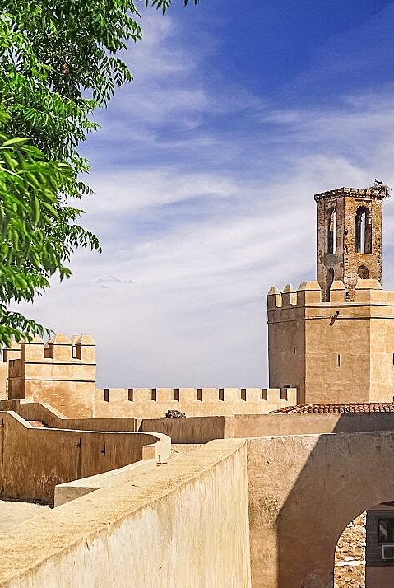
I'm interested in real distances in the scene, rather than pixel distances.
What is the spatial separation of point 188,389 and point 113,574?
1008 inches

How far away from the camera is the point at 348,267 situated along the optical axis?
147 ft

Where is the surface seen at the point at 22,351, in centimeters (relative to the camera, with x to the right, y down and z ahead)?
(-536, 175, 2737)

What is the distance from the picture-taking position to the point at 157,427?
20418mm

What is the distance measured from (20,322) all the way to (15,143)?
11.3 feet

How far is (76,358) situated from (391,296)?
14.6 m

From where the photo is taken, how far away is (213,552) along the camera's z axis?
8084mm

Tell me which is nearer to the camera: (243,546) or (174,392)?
(243,546)

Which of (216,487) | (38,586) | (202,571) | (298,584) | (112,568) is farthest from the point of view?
(298,584)

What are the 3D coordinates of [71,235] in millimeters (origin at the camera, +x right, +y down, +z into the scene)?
(-1662, -767, 11695)

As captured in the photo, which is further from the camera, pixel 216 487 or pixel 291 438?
pixel 291 438

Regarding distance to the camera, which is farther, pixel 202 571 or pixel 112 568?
pixel 202 571

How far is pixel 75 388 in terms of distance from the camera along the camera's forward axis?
2788 centimetres

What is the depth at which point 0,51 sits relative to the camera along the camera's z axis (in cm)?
939

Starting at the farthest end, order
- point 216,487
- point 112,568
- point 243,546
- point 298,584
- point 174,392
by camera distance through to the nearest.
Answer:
1. point 174,392
2. point 298,584
3. point 243,546
4. point 216,487
5. point 112,568

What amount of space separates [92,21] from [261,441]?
8128 millimetres

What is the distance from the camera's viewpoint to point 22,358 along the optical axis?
27.4 meters

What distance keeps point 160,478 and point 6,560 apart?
11.4 ft

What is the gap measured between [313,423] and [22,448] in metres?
6.40

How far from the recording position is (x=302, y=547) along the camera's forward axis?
51.1 feet

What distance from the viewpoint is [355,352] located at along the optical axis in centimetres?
3594

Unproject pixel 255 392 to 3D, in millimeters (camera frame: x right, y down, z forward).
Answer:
(2062, 3464, 31135)

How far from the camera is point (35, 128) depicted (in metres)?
10.7
